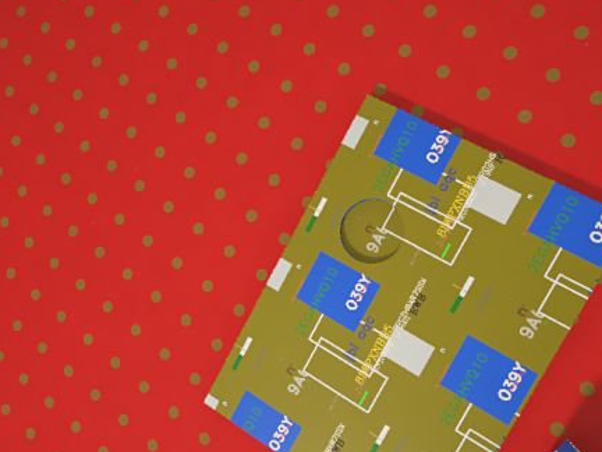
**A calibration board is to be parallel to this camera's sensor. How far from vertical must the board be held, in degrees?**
71 degrees

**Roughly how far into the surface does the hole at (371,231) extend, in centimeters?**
0.4 cm

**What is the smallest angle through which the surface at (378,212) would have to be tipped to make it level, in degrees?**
0 degrees

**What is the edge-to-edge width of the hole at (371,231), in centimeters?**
3.7 cm

